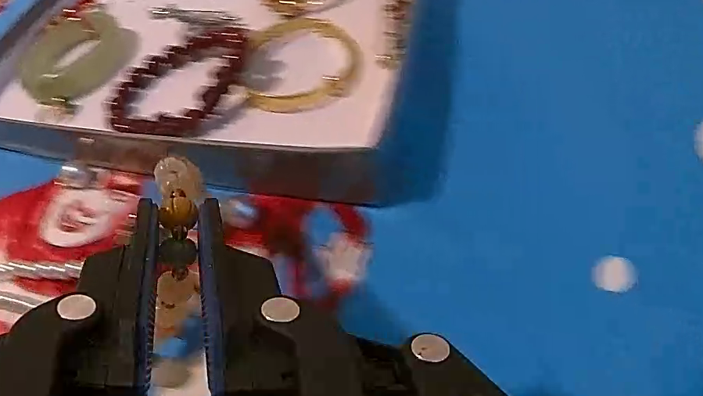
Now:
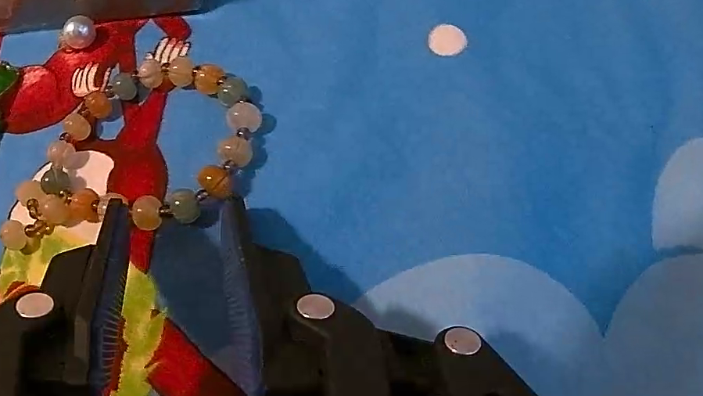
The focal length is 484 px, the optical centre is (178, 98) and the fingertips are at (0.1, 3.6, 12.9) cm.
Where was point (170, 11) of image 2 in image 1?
[346, 199]
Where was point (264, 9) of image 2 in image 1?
[447, 214]
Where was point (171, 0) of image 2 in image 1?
[349, 188]
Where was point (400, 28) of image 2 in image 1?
[578, 256]
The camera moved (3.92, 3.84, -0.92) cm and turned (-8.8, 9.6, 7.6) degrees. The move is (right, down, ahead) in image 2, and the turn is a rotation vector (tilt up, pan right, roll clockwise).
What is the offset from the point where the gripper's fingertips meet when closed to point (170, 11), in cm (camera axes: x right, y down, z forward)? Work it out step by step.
Match in image 1: (346, 199)
Lens distortion: too large to triangulate
Depth by eye ≈ 18.9 cm
Right of the camera = (x - centre x) × depth / focal length = (170 - 178) × 18.9 / 484 = -0.3 cm
Down from the camera = (y - centre y) × depth / focal length = (11 - 98) × 18.9 / 484 = -3.4 cm
From the fingertips = (right, down, depth) - fingertips = (-0.3, -3.4, 18.9) - (0.1, 3.6, 12.9) = (-0.4, -7.0, 6.0) cm
Would closing now pinch that exact spot? no
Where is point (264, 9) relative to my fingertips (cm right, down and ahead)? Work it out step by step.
Match in image 1: (447, 214)
Lens distortion: too large to triangulate
Depth by eye ≈ 17.3 cm
Right of the camera = (x - centre x) × depth / focal length = (264 - 178) × 17.3 / 484 = 3.1 cm
Down from the camera = (y - centre y) × depth / focal length = (9 - 98) × 17.3 / 484 = -3.2 cm
From the fingertips = (right, down, depth) - fingertips = (3.1, -3.2, 17.3) - (0.1, 3.6, 12.9) = (3.0, -6.8, 4.4) cm
Would closing now pinch that exact spot? no
